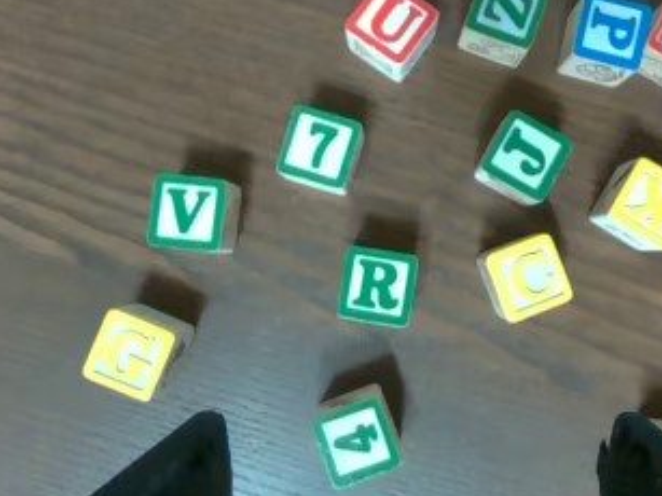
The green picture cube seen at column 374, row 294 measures 29 millimeters across.
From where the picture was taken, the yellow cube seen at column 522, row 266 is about 291 millimeters away.
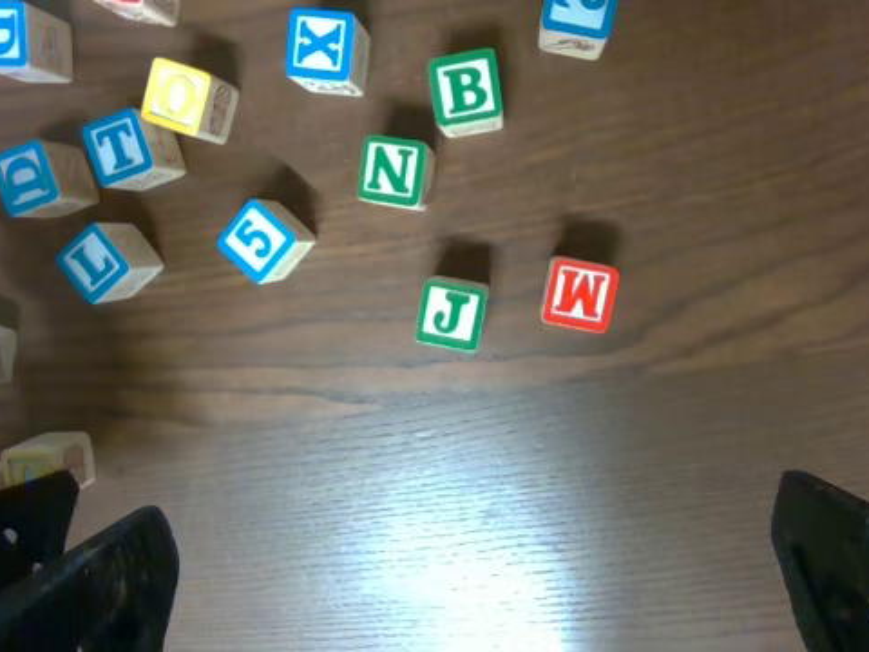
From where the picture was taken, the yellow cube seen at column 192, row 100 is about 274 millimeters away.
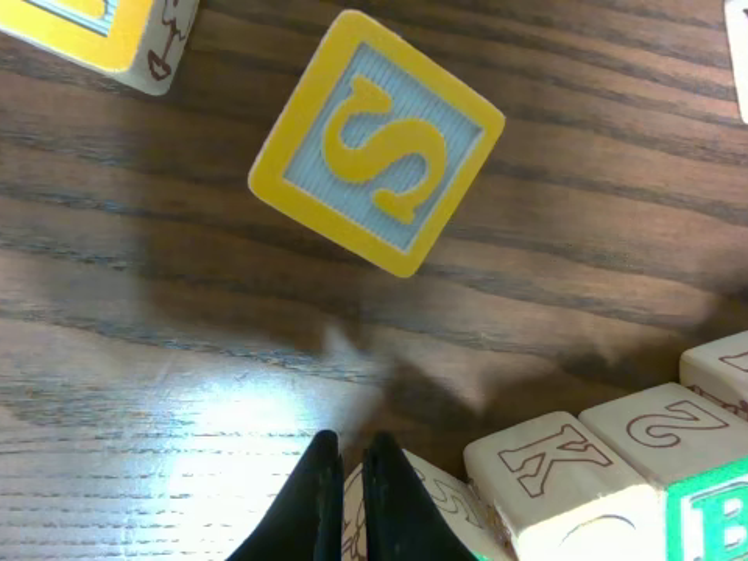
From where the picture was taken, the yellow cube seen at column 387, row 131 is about 74 millimeters away.
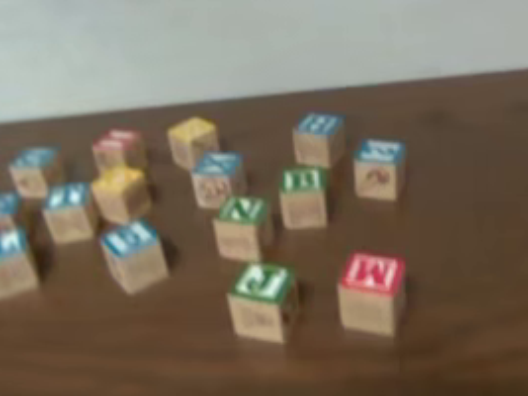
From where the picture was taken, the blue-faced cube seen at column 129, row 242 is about 400 millimeters away.
